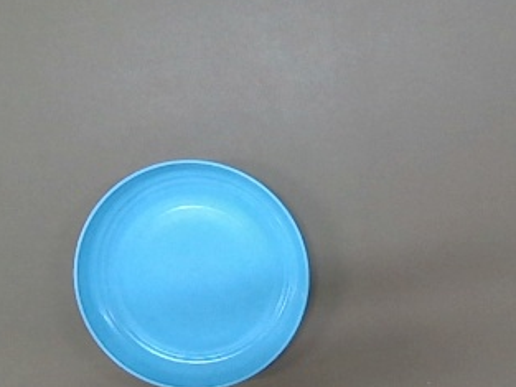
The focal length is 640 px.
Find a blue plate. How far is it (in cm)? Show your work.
Pixel: (192, 274)
Endpoints: (75, 275), (309, 275)
Size in pixels = 309 − 75 = 234 px
Actual size ≈ 19.7 cm
Distance from the camera = focal length × actual size ÷ size in pixels = 640 × 19.7 ÷ 234 = 53.9 cm
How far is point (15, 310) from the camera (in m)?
0.56
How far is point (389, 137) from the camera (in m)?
0.54
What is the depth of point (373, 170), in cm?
54.7
